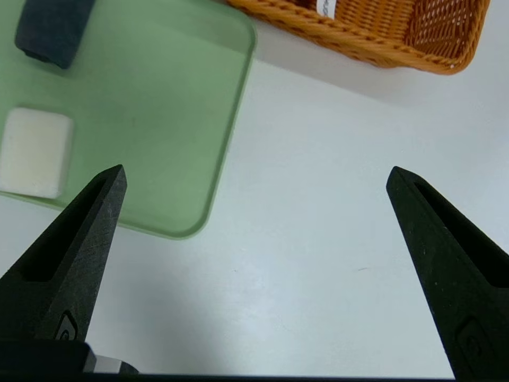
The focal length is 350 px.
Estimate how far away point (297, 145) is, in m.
0.411
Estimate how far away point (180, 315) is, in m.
0.385
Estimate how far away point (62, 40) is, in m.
0.339
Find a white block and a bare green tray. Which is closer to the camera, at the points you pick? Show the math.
White block: at (37, 130), depth: about 34.4 cm
Bare green tray: at (148, 90), depth: about 38.8 cm
Comparison: 34.4 < 38.8
Closer: white block
